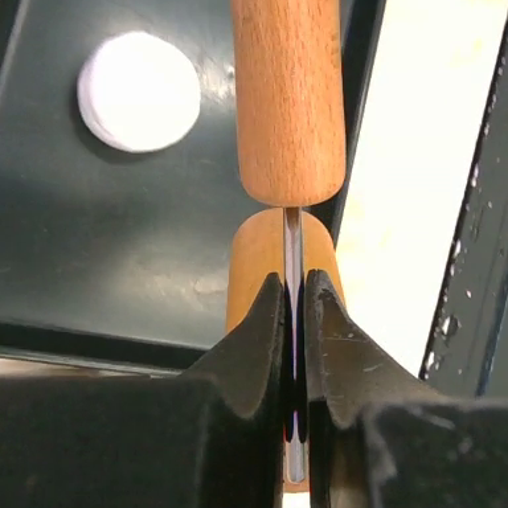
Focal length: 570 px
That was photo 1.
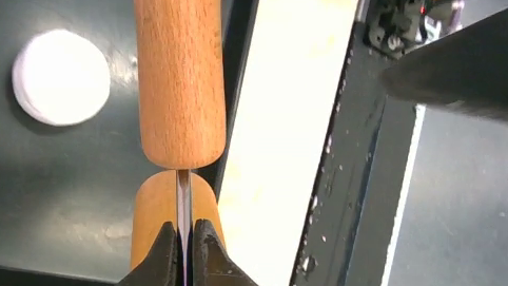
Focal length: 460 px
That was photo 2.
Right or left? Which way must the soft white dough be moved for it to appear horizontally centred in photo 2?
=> right
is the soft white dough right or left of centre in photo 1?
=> left
